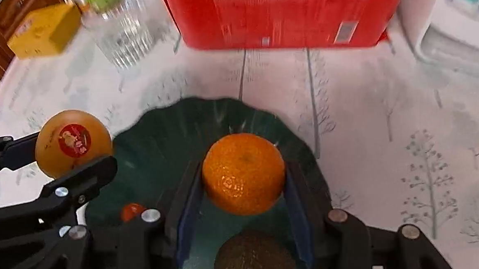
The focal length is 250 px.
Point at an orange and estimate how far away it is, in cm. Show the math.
Pixel: (243, 165)
Edge pixels: (202, 174), (284, 174)
Size in pixels = 284 - 202 = 82 px
Physical size: about 3.7 cm
Depth = focal length * physical size / size in pixels = 250 * 3.7 / 82 = 11.3 cm
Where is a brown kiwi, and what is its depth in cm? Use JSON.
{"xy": [254, 267], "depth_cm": 14.9}
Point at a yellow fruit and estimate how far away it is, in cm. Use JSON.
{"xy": [71, 139], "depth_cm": 12.0}
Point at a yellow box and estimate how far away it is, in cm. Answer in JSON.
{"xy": [46, 29], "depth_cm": 34.9}
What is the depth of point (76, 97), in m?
0.316
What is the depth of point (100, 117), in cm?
29.5
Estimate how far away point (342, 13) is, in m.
0.254
